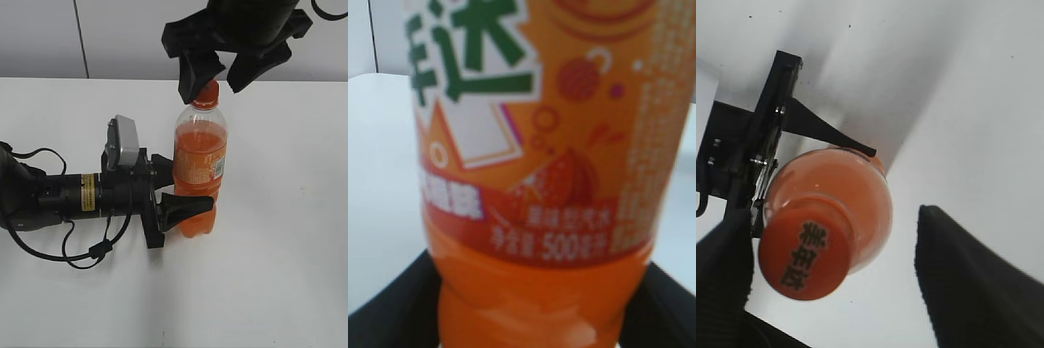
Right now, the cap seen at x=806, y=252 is 20 mm from the gripper tips.
